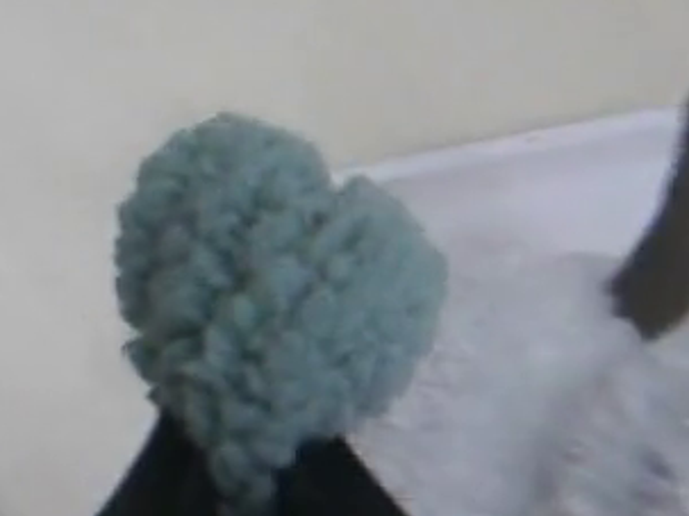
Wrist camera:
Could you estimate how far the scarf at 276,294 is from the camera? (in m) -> Around 0.108 meters.
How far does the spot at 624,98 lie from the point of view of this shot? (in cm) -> 41.4 centimeters from the camera.
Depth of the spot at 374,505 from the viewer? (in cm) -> Close to 9.4 centimeters.
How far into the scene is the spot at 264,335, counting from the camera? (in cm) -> Approximately 10.8 centimeters.
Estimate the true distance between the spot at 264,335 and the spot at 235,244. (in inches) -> Approximately 0.4 inches.
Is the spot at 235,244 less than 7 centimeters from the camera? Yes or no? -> No
